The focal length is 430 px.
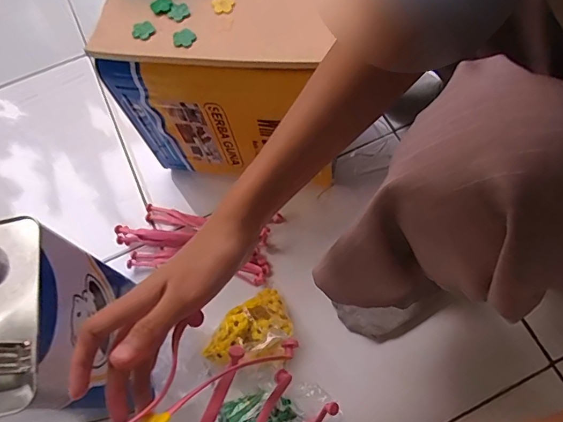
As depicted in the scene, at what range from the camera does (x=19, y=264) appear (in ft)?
1.281

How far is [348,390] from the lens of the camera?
51.6 cm

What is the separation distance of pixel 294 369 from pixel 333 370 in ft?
0.161

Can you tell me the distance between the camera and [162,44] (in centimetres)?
45.4

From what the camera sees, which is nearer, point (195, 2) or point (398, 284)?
point (398, 284)

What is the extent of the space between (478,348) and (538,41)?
0.359 metres

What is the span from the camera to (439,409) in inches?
19.76

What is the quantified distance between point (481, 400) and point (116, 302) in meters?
0.455

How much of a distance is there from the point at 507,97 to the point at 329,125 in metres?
0.125

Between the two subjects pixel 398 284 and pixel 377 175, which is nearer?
pixel 398 284

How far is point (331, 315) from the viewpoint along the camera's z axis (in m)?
0.563

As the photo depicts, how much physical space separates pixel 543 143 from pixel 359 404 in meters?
0.420

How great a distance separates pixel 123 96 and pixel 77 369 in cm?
34.0

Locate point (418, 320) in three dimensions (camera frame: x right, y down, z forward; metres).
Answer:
(0.180, 0.144, 0.542)

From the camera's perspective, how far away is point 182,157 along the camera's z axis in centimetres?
61.8

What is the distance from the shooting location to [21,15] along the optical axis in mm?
1065

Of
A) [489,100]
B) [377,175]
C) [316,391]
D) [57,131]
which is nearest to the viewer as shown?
[489,100]

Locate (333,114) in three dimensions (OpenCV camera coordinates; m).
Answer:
(0.036, -0.067, 0.299)

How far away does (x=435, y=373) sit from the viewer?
519 millimetres

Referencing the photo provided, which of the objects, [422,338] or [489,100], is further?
[422,338]

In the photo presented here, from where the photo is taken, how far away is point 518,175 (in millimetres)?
187

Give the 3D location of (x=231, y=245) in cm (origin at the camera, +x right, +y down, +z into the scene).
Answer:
(-3.1, 2.3, 27.5)

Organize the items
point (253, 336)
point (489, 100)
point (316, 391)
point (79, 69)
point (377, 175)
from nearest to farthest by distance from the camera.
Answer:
1. point (489, 100)
2. point (316, 391)
3. point (253, 336)
4. point (377, 175)
5. point (79, 69)
